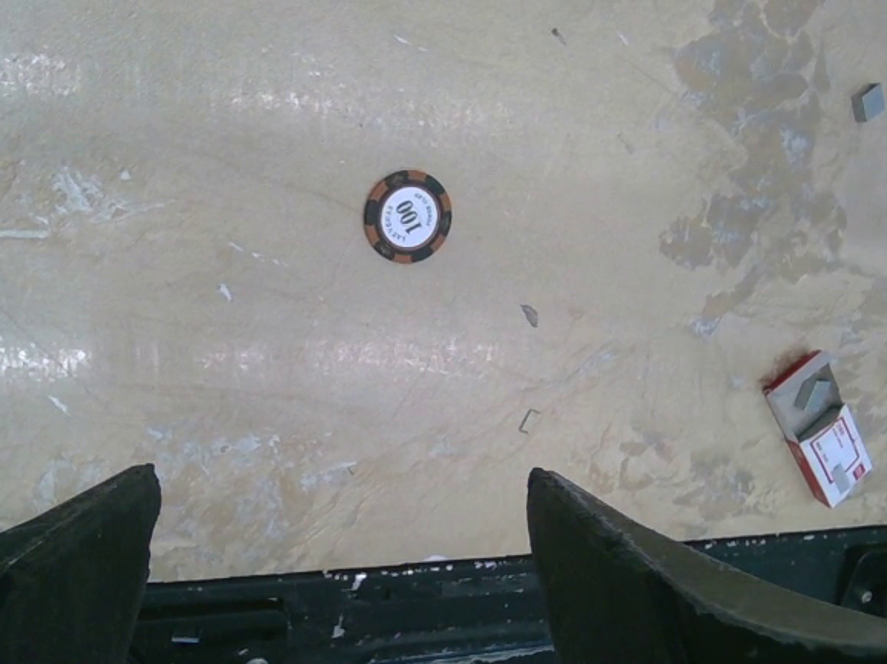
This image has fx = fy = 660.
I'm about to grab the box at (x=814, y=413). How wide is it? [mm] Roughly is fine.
About 43 mm
